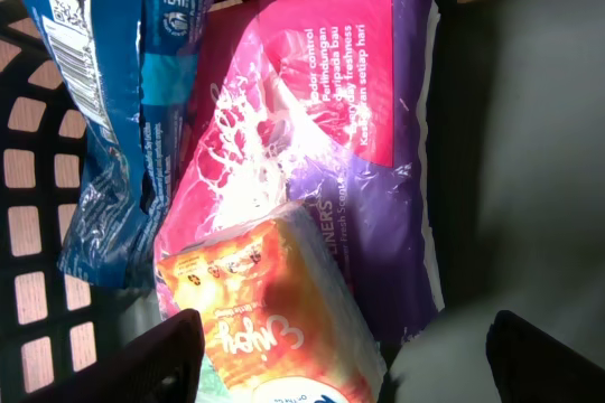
How far must the arm move sideways so the gripper is aligned with the blue packet at (122, 44)?
(A) right 6.6 cm (B) left 6.6 cm
B
My fingers vs the basket at (61, 322): how far apart, left to right?
(A) left 15.6 cm (B) right 15.6 cm
A
Suppose you drive the end effector forward by 3 cm. Would you still come up short of the blue packet at (122, 44)?
(A) No (B) Yes
B
How far forward along the gripper's axis does the basket at (61, 322) sit relative to the gripper's fingertips?
(A) 24.0 cm (B) 13.7 cm (C) 7.8 cm (D) 4.5 cm
C
